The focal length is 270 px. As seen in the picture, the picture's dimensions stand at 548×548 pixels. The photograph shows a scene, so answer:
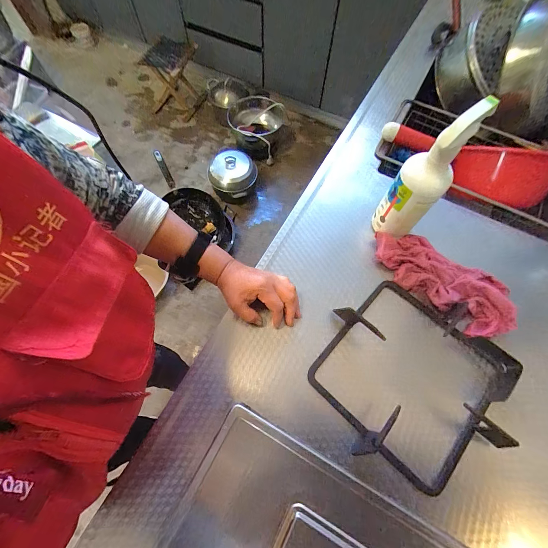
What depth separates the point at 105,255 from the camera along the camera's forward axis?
0.773 feet

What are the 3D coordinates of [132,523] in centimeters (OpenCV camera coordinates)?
(-17.1, 30.0, 32.4)

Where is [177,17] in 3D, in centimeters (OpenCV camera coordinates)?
(-64.1, -170.3, 179.1)

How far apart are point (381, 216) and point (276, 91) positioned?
1558mm

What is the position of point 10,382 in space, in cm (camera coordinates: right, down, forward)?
(-17.1, 7.0, 17.5)

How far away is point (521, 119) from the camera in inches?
27.23

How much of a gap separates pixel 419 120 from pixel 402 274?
1.481ft

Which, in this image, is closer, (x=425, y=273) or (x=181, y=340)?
(x=425, y=273)

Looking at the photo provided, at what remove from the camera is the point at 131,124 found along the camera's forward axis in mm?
1757

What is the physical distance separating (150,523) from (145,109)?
7.991 feet

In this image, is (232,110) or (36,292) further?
(232,110)

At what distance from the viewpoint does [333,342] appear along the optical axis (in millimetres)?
416

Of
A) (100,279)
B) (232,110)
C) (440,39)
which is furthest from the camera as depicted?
(232,110)

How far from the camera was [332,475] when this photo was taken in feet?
1.129

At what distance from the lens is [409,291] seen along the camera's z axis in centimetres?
44.1

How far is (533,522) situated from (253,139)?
1.611 m

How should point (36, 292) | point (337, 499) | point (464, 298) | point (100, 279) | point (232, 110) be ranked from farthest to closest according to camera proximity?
1. point (232, 110)
2. point (464, 298)
3. point (337, 499)
4. point (100, 279)
5. point (36, 292)

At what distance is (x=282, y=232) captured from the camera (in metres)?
0.494

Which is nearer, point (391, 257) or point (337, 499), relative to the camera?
point (337, 499)

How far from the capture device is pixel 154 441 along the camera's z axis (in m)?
0.360

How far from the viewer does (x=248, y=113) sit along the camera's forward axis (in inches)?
63.97

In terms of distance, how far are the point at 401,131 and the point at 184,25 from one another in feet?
6.650

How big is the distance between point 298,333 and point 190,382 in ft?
0.570
